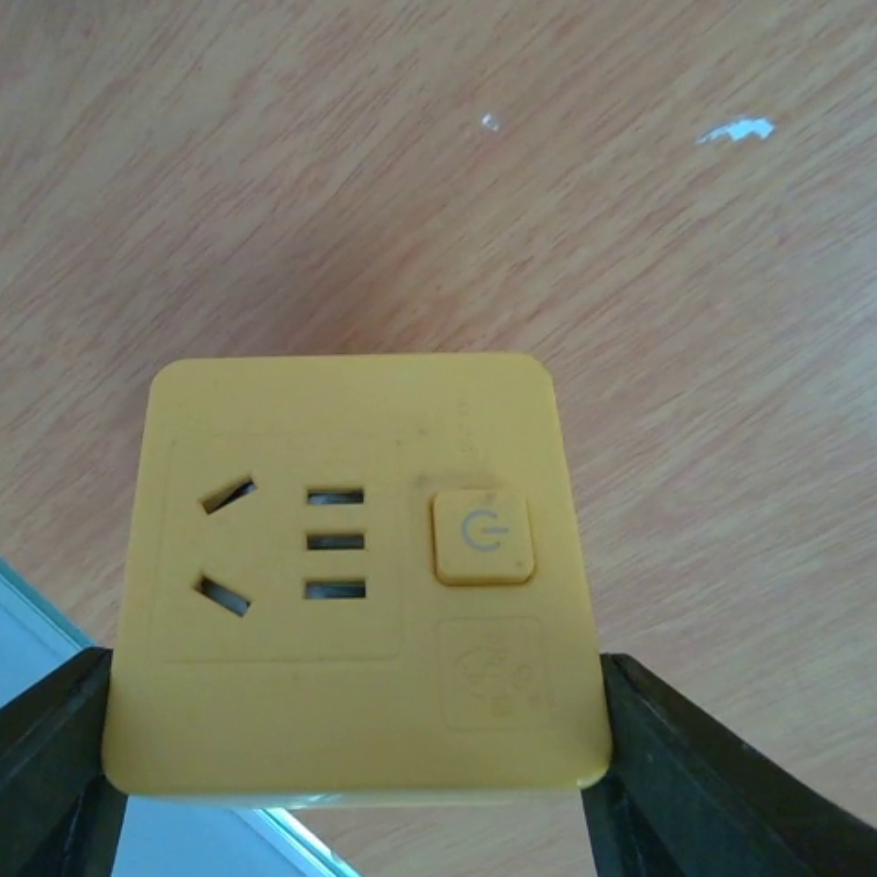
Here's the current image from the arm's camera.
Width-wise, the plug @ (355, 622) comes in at 57 millimeters.
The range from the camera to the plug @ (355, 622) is 86 millimeters.
